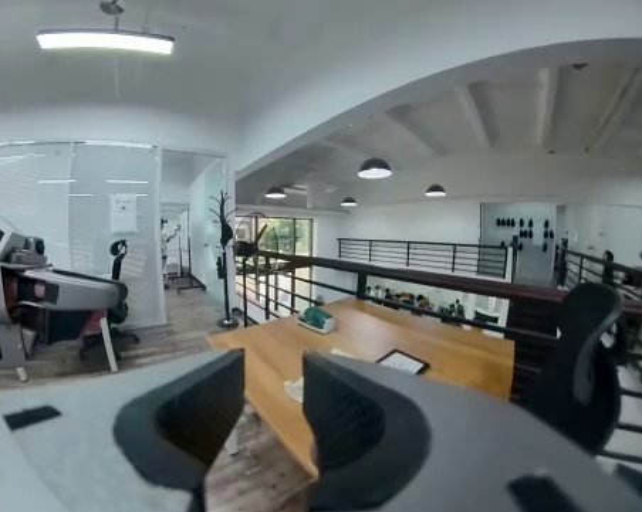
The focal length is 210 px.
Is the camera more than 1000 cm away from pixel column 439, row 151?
Nope
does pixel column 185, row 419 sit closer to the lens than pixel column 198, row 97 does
Yep
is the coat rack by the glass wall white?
No, it's black.
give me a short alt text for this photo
A robot gripper's view of a mezzanine workspace with a wooden-topped table next to a dark railing.
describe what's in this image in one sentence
A wide-angle view of an upper-floor office with desks, dark chairs and a coat rack beside a metal railing that overlooks a lower level, with gripper fingers in the foreground.
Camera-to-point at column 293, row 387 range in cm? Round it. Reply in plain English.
Along the camera's viewing axis, the point at column 293, row 387 is 55 cm out.
